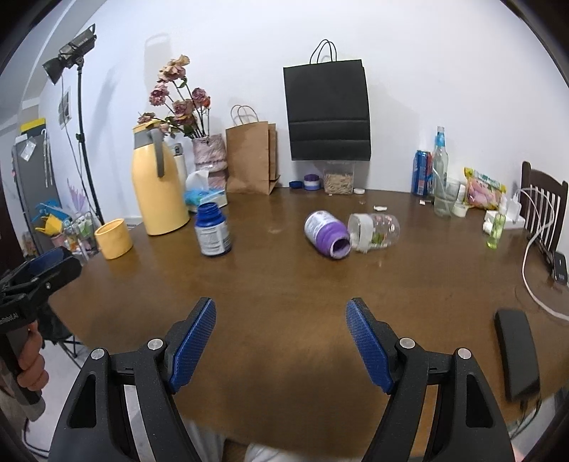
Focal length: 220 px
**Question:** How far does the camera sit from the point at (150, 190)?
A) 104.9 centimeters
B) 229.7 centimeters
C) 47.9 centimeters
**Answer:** C)

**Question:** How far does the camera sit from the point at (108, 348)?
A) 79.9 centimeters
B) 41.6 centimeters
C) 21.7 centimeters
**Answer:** C)

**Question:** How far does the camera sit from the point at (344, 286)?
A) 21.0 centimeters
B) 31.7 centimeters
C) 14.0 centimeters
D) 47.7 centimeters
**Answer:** B)

